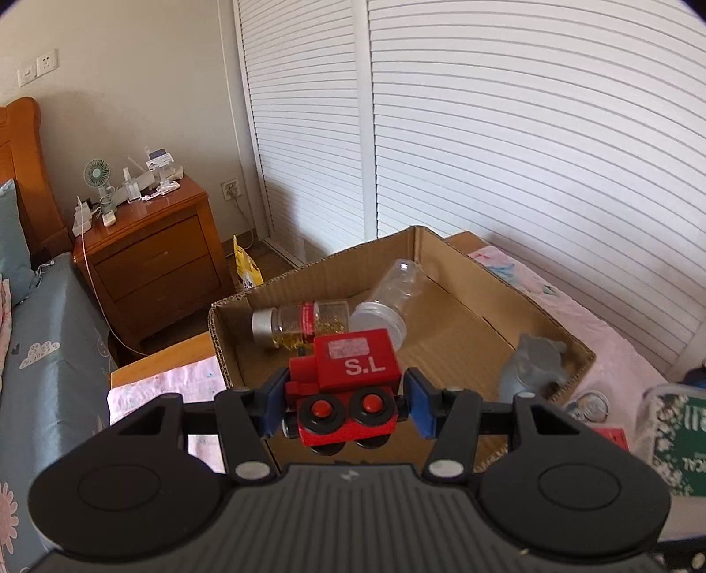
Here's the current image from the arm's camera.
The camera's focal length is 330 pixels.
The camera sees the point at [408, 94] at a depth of 0.55 m.
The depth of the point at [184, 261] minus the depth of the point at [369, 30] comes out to 0.45 m.
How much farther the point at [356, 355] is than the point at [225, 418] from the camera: 0.06 m.
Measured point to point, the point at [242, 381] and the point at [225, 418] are 0.22 m apart.
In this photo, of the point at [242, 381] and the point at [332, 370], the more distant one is the point at [242, 381].
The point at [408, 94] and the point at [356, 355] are 0.60 m apart.
